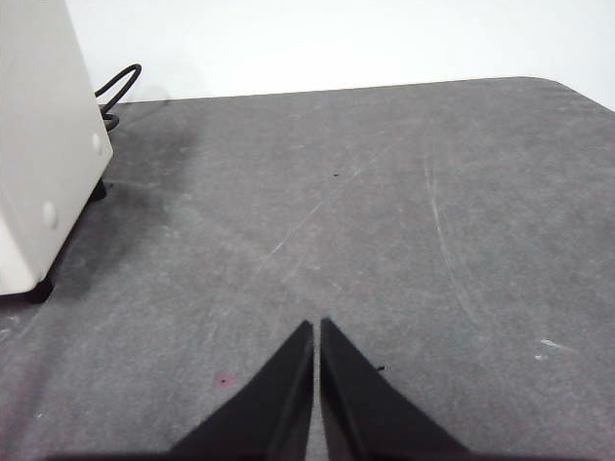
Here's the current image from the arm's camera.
distance camera to pixel [220, 325]: 0.284m
pixel [334, 108] depth value: 0.609m
which nearer pixel [362, 444] vs pixel [337, 427]: Pixel [362, 444]
Distance (pixel [220, 325], pixel [334, 108]): 0.409m
pixel [359, 164] to pixel [524, 318] straight line: 0.241m
